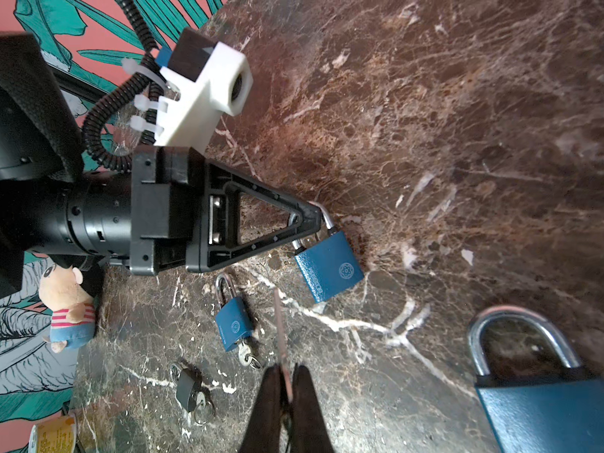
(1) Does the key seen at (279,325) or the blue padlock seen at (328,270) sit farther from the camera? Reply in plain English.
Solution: It's the key.
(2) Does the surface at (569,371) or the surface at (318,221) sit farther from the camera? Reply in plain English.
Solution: It's the surface at (318,221).
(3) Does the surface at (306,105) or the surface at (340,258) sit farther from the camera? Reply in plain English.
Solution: It's the surface at (306,105).
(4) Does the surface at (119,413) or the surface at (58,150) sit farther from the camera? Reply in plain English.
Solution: It's the surface at (119,413).
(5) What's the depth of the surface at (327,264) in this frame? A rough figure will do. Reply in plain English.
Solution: Depth: 0.18 metres.
